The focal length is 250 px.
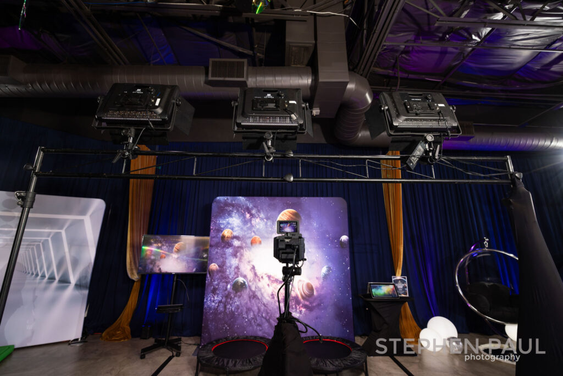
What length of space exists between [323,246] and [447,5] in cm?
380

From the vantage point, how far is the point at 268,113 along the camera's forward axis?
6.81 ft

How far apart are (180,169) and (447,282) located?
5.66m

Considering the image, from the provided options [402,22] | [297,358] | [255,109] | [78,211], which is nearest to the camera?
[297,358]

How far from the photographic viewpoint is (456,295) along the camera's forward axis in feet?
15.2

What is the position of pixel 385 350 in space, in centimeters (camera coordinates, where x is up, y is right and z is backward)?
(-226, 145, -346)

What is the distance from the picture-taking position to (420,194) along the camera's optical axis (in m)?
5.16

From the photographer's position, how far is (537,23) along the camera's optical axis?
9.64ft

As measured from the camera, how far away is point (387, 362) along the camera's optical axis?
10.6 ft

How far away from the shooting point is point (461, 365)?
10.3 ft

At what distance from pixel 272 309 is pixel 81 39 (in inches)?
200

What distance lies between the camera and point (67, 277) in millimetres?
3922

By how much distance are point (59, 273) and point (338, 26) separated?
5643mm

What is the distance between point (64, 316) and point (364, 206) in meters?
5.38

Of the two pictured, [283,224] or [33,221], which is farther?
[33,221]

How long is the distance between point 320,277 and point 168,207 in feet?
10.3

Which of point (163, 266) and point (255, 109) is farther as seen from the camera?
point (163, 266)

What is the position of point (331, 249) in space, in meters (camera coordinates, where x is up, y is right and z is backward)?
(-1.02, 0.83, -4.15)

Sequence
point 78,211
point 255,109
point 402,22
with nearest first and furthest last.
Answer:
point 255,109 < point 402,22 < point 78,211

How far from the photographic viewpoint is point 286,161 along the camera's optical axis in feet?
16.9

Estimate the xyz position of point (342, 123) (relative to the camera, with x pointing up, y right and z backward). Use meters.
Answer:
(1.12, 1.05, -4.29)

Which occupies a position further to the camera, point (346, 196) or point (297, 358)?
point (346, 196)

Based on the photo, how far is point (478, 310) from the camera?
396 centimetres
